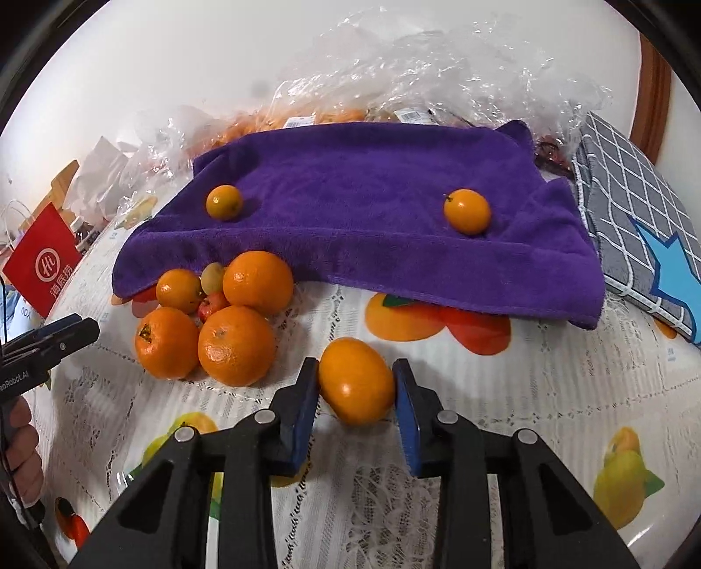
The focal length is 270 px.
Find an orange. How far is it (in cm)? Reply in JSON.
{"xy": [356, 387], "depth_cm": 9.6}
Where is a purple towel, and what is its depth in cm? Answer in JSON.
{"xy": [373, 210], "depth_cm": 20.2}
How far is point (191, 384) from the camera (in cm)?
13.0
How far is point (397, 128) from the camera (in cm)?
25.7
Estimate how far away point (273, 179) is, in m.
0.254
